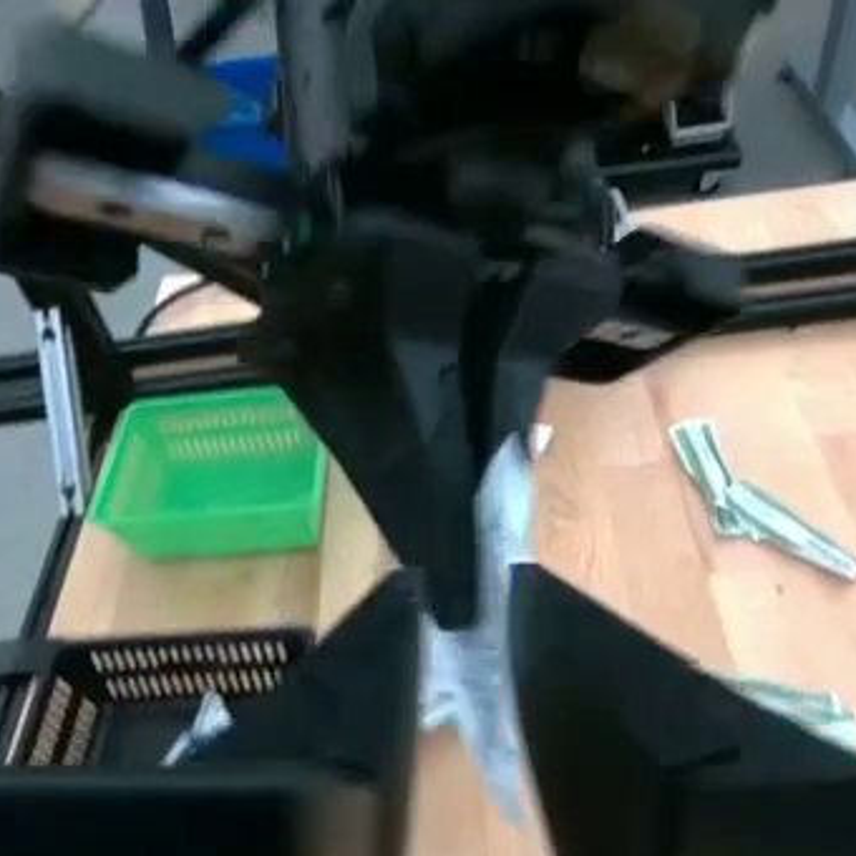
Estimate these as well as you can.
> left or right to line up w/ the black tray at (x=107, y=718)?
[1] right
[2] left
2
> Homework: in the wrist camera image, how far above or below the gripper axis is the black tray at (x=107, y=718)?
[1] down: 0.256 m
[2] up: 0.256 m
1
> Looking down the gripper's axis, how far ahead of the tips is the black tray at (x=107, y=718)?
[1] 0.491 m
[2] 0.298 m
2
